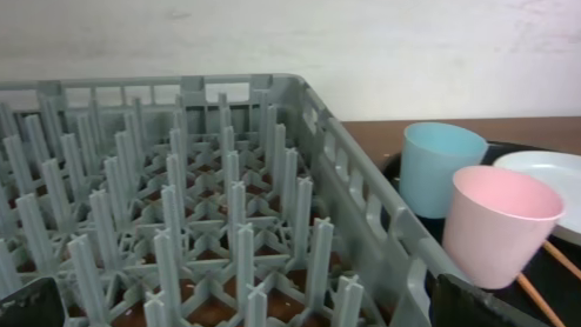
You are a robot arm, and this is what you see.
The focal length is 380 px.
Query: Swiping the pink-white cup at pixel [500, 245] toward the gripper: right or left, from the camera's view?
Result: Left.
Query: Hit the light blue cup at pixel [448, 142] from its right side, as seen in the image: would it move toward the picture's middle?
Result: Yes.
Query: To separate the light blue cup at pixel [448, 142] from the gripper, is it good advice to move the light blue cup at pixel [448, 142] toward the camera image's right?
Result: Yes.
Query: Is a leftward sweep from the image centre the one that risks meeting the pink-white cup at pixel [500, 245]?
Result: No.
